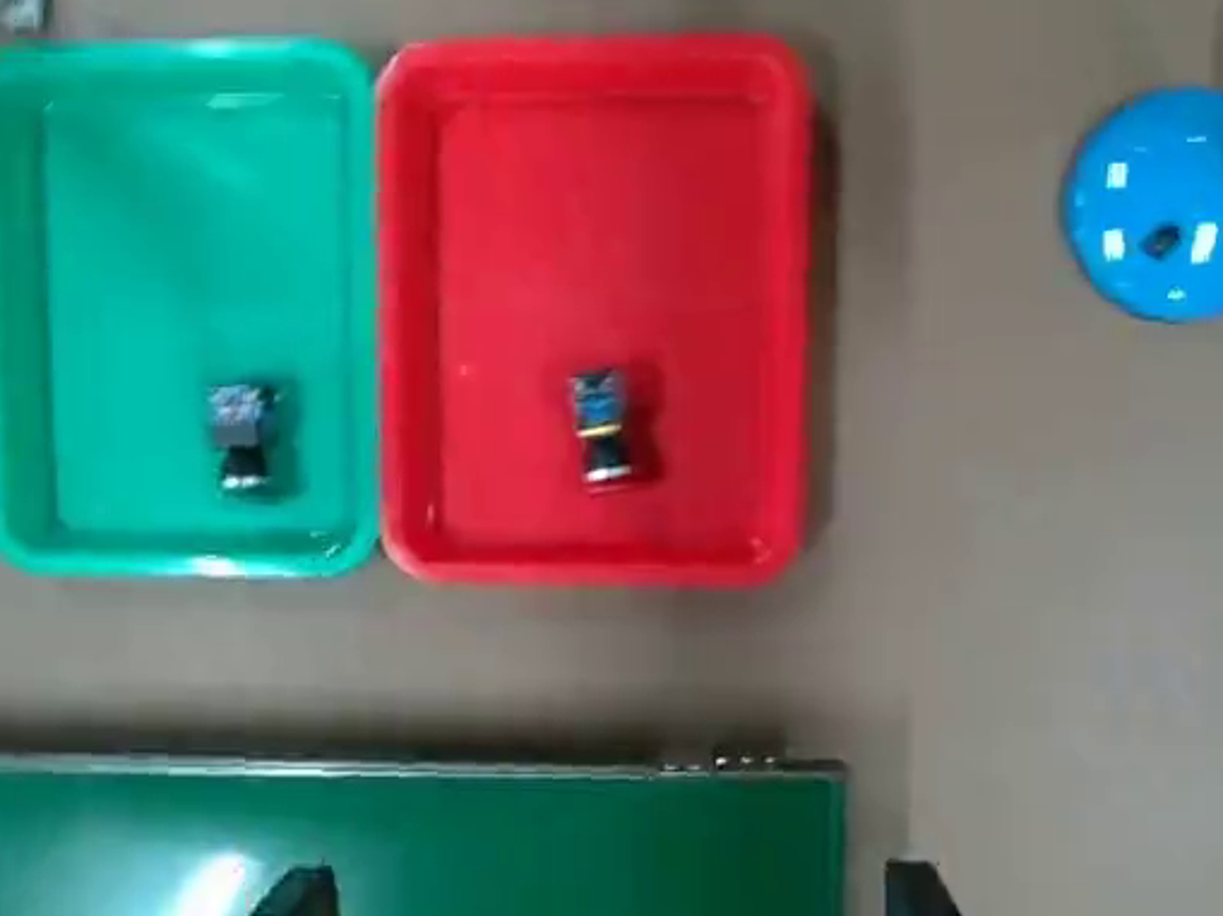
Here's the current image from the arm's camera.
Operator: With the gripper opened to 410 millimetres, will the red tray at (597, 195) fit between the fingers?
Robot: Yes.
